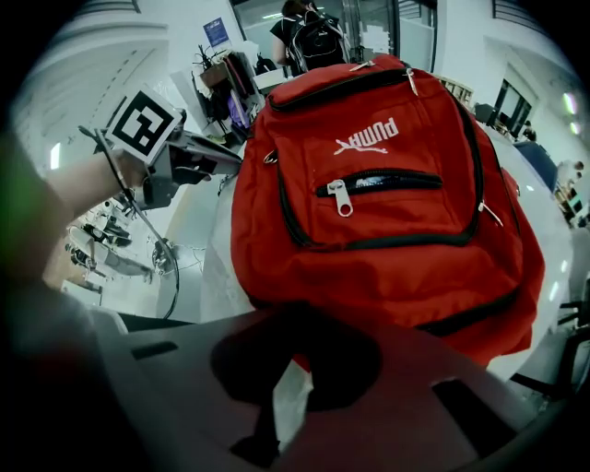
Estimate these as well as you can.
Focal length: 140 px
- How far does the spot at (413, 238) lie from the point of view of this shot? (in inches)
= 3.7
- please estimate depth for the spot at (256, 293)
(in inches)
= 4.3
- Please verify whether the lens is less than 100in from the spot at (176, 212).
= yes
